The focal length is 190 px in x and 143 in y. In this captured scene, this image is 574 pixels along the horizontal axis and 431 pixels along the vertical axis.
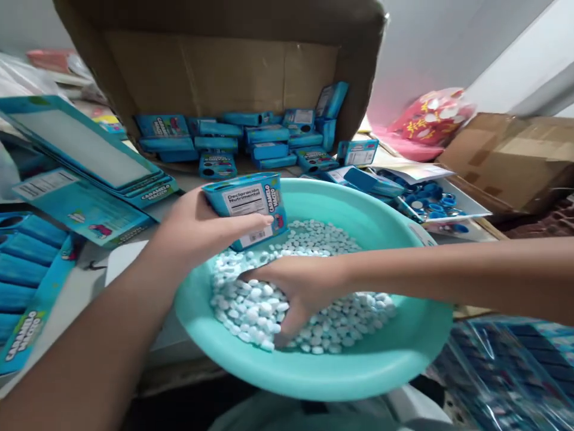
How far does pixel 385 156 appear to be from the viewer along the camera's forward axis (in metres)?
0.624

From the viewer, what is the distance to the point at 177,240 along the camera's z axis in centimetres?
13.8

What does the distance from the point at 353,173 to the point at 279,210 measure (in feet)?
0.832

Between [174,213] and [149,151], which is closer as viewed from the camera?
[174,213]

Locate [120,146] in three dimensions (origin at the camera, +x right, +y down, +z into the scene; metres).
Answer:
(-0.310, -0.169, 0.318)

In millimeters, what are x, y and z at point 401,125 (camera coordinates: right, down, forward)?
(661, -694, 1153)

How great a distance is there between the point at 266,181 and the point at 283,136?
307 mm

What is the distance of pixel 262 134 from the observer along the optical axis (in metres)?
0.416

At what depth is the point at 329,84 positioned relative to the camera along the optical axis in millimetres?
499

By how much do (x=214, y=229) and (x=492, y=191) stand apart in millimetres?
1372

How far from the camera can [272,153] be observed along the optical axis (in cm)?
43.6

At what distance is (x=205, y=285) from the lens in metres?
0.214

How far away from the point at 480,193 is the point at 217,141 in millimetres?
1274

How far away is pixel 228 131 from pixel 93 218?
0.344 metres

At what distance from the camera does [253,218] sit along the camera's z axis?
0.563ft

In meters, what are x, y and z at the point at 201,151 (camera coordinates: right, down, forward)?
(-0.208, -0.204, 0.433)

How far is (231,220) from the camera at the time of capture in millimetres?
158

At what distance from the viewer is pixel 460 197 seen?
0.471m

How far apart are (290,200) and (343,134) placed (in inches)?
11.81
